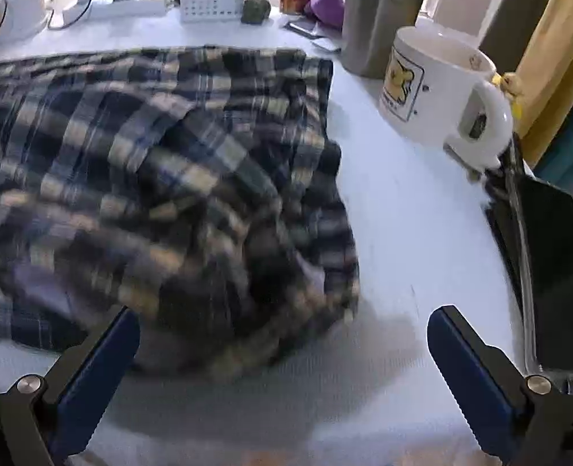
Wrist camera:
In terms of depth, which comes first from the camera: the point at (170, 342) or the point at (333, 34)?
the point at (170, 342)
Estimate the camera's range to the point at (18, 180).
17.4 centimetres
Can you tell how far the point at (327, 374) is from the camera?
16.0 centimetres
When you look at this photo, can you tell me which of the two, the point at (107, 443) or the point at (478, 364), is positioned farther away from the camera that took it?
the point at (107, 443)
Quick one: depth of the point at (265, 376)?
15.7 centimetres
